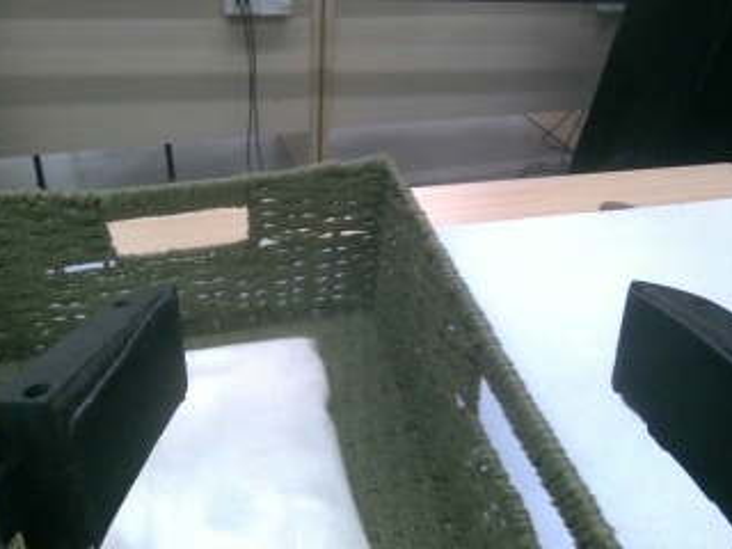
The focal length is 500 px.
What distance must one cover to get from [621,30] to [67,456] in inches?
57.39

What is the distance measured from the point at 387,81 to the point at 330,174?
1.308 meters

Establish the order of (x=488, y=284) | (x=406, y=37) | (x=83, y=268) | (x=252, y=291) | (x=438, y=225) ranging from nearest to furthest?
(x=83, y=268)
(x=252, y=291)
(x=488, y=284)
(x=438, y=225)
(x=406, y=37)

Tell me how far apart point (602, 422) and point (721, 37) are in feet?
4.253

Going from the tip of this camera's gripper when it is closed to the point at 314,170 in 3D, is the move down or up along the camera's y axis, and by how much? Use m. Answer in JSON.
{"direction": "up", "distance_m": 0.068}

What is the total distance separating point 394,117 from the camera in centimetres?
157.3

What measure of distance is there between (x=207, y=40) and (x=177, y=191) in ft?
3.764

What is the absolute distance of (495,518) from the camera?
8.06 inches

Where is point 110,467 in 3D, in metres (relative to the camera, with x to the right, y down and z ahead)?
(-0.037, 0.028, 0.070)

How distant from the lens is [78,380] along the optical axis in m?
0.064

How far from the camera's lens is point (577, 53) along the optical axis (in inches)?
63.77

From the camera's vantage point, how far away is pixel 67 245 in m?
0.275

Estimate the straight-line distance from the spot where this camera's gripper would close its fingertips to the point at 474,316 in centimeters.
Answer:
9.6

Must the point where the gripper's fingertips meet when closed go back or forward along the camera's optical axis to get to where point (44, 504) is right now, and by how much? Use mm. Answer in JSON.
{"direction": "back", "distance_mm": 53}

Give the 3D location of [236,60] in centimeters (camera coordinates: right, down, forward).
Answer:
(-34.1, -56.3, 129.2)

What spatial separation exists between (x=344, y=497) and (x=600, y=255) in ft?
1.061

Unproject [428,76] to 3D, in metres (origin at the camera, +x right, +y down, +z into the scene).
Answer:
(0.190, -0.603, 1.516)

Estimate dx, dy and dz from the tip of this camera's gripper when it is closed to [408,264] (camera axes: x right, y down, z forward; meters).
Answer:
(0.017, -0.013, 0.159)

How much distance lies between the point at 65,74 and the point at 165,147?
477 millimetres

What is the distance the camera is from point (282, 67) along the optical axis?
135.9 cm

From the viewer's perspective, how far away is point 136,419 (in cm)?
7.7

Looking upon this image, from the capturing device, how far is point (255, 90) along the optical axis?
136.8 centimetres

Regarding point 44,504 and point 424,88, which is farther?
point 424,88

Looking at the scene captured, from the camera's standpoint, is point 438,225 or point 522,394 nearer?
point 522,394

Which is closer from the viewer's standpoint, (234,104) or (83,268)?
(83,268)

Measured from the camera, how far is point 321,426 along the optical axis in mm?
264

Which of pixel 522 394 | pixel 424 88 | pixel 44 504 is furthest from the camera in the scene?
pixel 424 88
